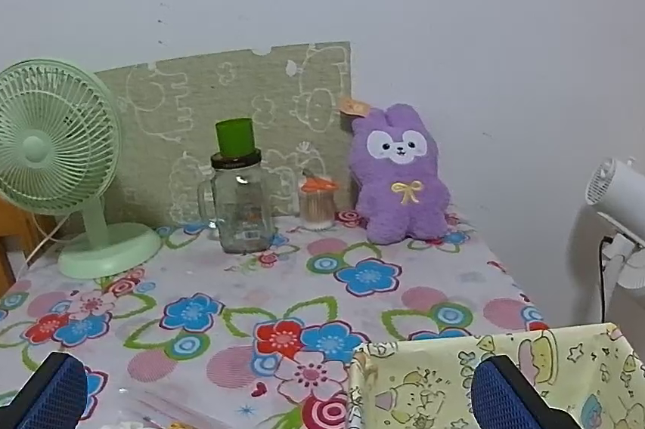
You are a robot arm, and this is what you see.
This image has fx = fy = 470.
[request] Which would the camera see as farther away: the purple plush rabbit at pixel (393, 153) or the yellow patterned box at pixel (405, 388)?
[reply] the purple plush rabbit
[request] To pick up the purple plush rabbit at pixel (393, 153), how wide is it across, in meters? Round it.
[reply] 0.12 meters
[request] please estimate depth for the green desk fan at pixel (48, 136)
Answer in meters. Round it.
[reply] 0.52 meters
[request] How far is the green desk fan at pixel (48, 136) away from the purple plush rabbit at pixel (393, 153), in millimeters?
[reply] 466 millimeters
